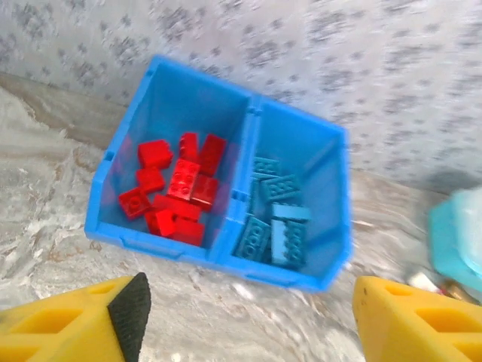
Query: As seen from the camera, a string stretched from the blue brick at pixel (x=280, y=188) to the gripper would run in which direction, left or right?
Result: left
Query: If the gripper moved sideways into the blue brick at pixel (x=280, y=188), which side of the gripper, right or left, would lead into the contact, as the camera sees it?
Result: right
